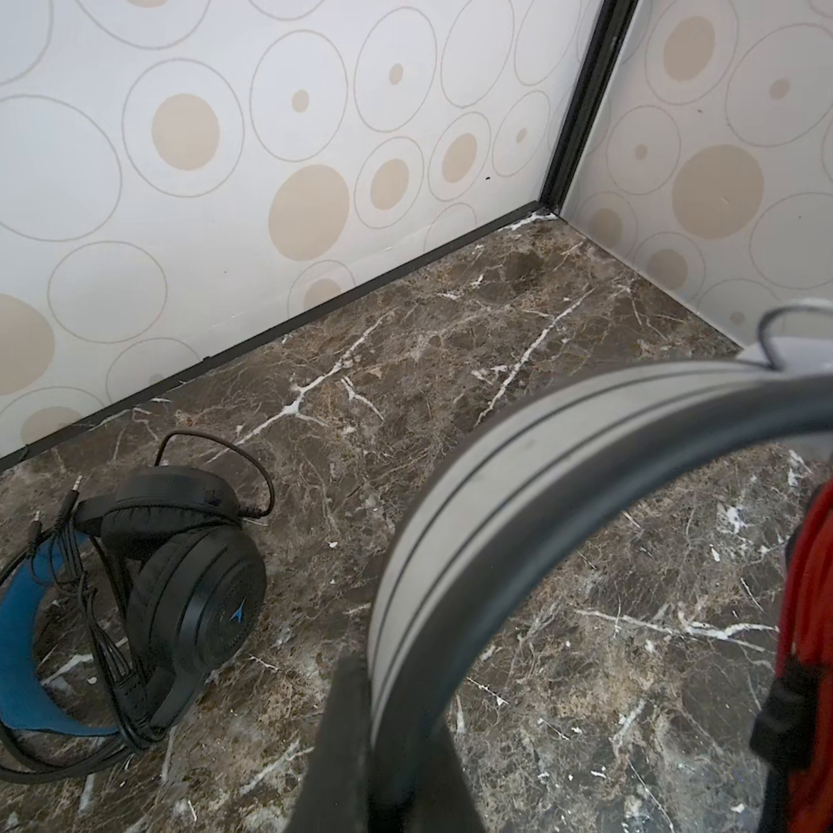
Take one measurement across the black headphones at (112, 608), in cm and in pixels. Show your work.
Real size ≈ 17.3 cm
Opposite edges: (28, 539), (204, 684)
Size in the image = √((204 - 28)² + (684 - 539)²) = 228 px
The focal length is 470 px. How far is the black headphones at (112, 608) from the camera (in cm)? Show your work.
Distance = focal length × real size / size in the image = 470 × 17.3 / 228 = 35.7 cm
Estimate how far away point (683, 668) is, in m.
0.378
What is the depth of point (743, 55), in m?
0.506
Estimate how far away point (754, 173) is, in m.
0.544
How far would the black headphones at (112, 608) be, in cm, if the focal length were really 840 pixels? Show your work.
Distance = focal length × real size / size in the image = 840 × 17.3 / 228 = 63.7 cm
